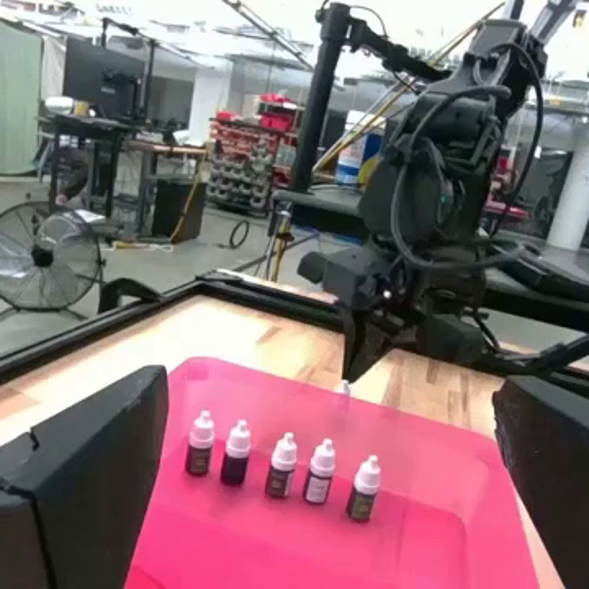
Q: What's the along-axis gap between the gripper tips and the white cap near 239,442?
A: The fingertips would draw level with the white cap near 239,442 after a forward move of 26.2 cm.
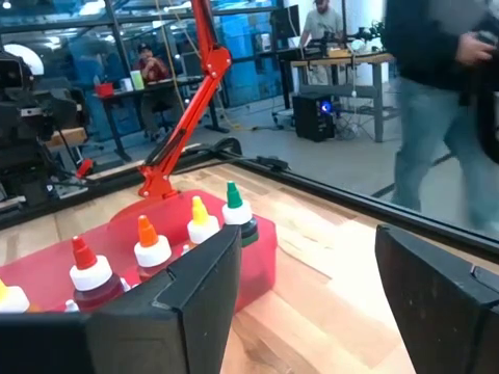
Q: What's the along-axis gap between the gripper tips and the bottle near 99,284?
A: The fingertips would draw level with the bottle near 99,284 after a forward move of 11.8 cm.
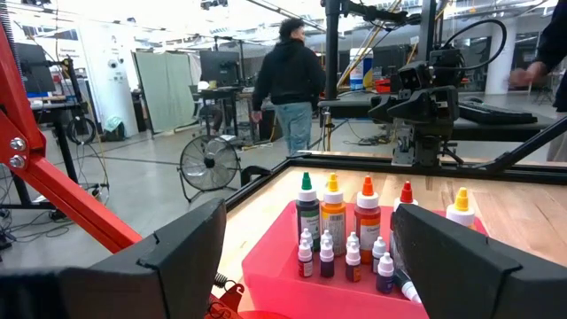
Q: What's the along-axis gap between the gripper tips and the white cap near 386,262?
A: The fingertips would draw level with the white cap near 386,262 after a forward move of 19.2 cm.
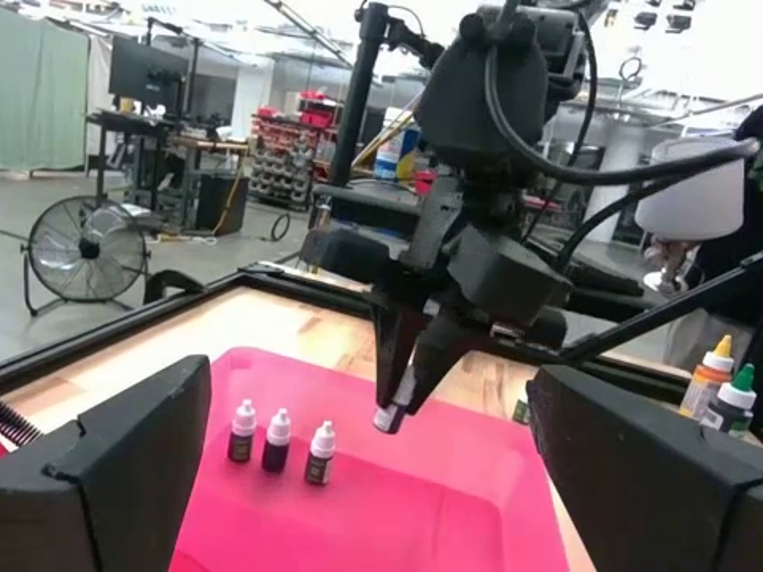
Q: What's the along-axis gap between the gripper tips and the white cap near 245,423?
A: The fingertips would draw level with the white cap near 245,423 after a forward move of 26.8 cm.
